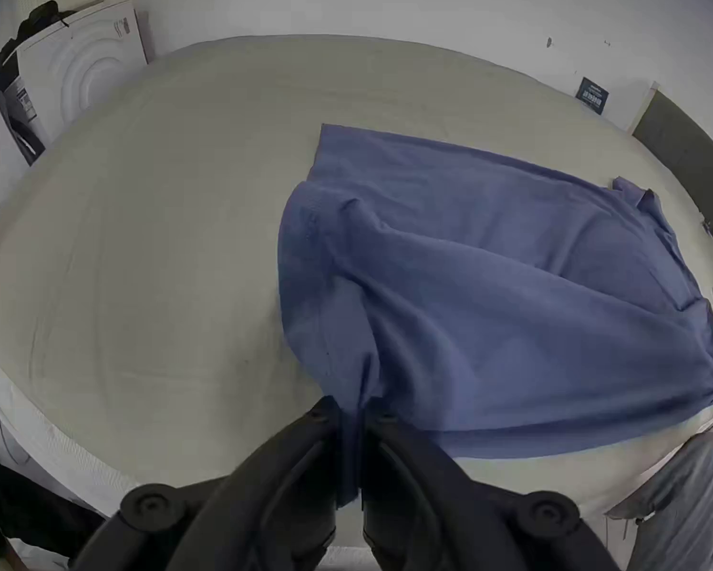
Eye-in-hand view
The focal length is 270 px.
Tell me the distance from the viewpoint to pixel (299, 73). Reply in plain English. -> Pixel (299, 73) lies at roughly 0.362 meters from the camera.
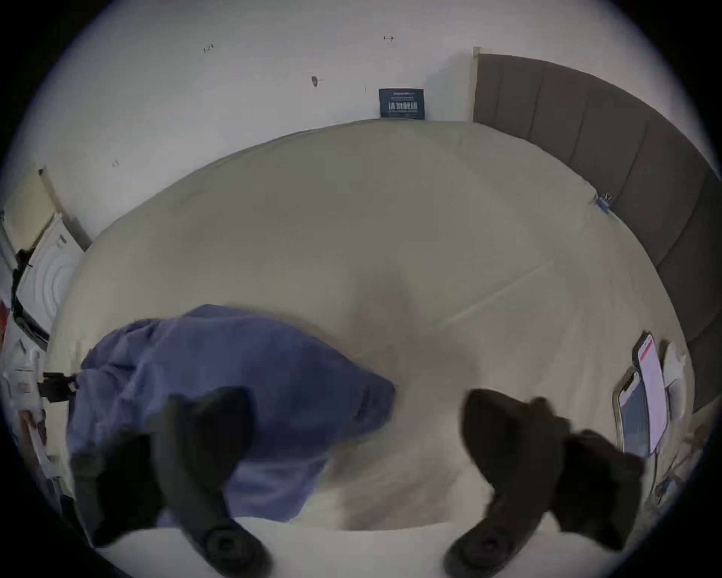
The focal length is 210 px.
Tell me the distance from the viewpoint to pixel (289, 303). Reply in plain English. -> Pixel (289, 303) lies at roughly 0.148 meters from the camera.
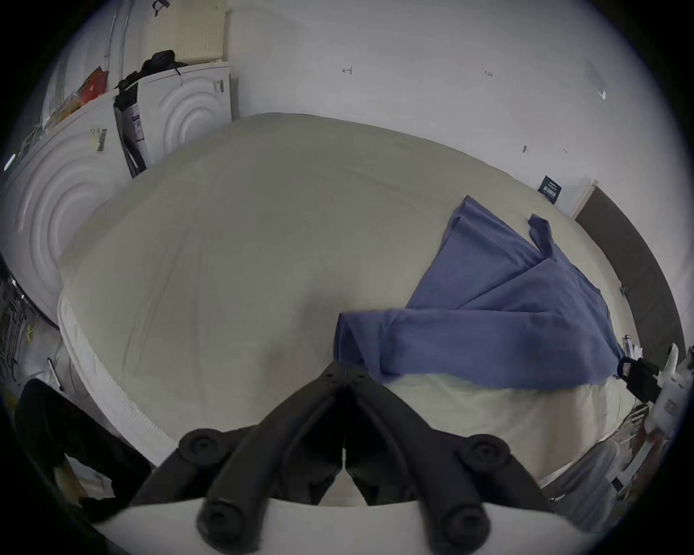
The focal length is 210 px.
Tell me the distance from the viewpoint to pixel (445, 216). Reply in plain English. -> Pixel (445, 216) lies at roughly 0.291 meters from the camera.
